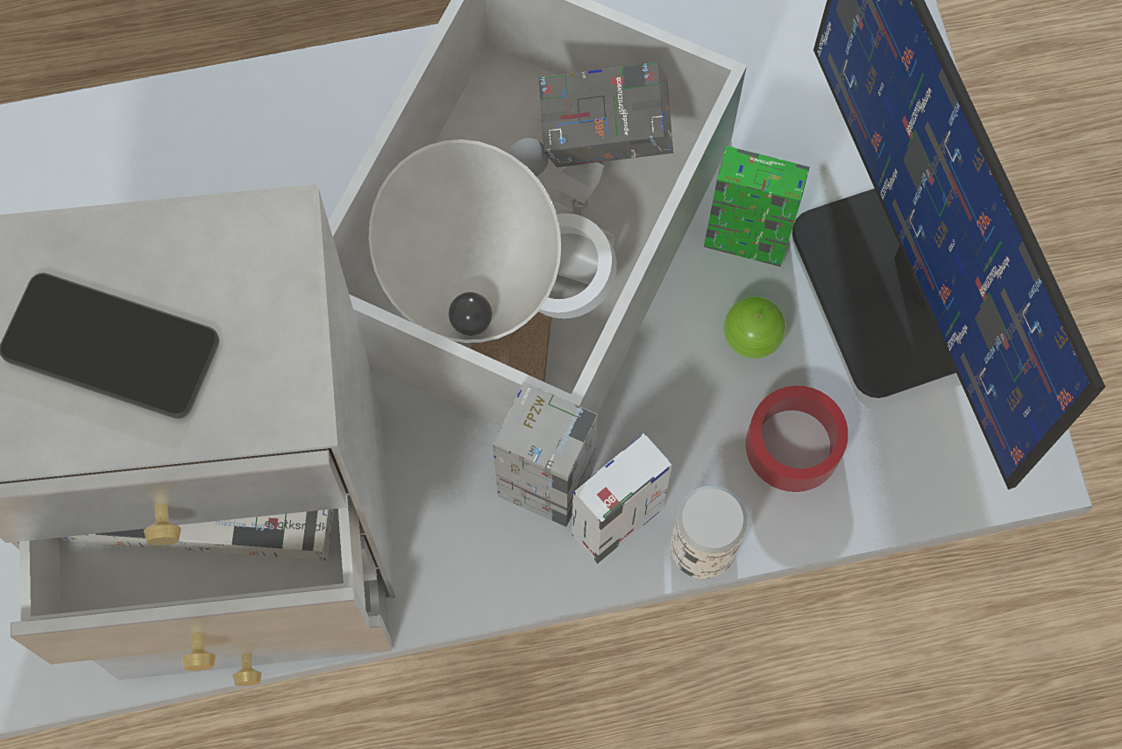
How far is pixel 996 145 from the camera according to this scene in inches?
112.37

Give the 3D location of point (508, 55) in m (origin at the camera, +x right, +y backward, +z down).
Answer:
(-0.057, -2.063, -0.351)

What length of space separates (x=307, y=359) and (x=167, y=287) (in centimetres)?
12.1

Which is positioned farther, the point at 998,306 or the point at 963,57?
the point at 963,57

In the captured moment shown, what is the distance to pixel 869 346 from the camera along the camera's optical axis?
194.9 centimetres

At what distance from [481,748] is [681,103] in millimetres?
1012

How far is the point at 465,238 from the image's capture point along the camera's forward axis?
186.3 cm

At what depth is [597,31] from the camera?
1924 mm

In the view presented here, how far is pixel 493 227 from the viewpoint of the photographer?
1.851 m

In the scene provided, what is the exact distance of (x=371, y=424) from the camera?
69.41 inches

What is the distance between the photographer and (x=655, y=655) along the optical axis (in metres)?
2.603

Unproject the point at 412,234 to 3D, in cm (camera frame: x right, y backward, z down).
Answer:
(-14.8, -186.6, -13.9)

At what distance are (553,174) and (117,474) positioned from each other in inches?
30.76

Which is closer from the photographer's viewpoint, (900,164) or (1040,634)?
(900,164)

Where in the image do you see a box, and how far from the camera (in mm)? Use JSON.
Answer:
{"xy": [544, 452], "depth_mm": 1724}

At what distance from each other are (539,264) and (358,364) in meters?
0.244

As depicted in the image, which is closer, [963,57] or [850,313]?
[850,313]

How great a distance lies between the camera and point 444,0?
2.929m
